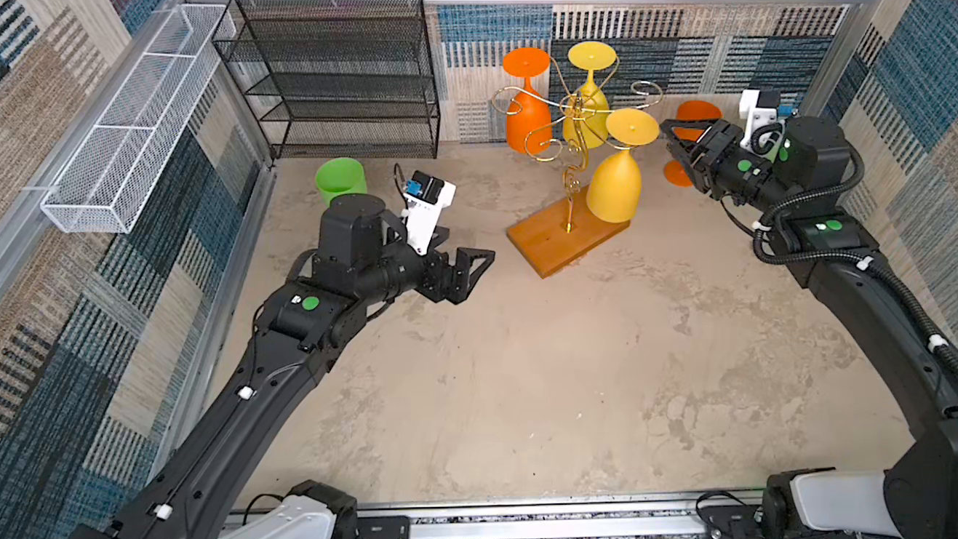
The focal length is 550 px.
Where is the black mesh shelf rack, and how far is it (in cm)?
(327, 76), 113.0 cm
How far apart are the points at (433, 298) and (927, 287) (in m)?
0.807
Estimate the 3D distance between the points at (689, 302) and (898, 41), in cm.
57.4
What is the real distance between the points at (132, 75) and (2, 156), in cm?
21.4
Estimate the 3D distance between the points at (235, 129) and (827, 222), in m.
1.087
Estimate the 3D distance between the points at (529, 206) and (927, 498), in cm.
78.6
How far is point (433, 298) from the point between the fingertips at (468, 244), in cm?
11.2
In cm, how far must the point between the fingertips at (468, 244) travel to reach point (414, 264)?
11.8
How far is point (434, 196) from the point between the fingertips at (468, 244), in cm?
12.5
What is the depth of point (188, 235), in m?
0.969
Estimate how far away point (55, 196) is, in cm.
64.6
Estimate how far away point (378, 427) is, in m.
0.849
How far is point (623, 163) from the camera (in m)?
0.823
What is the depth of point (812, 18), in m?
1.062
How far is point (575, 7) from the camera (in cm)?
103.7
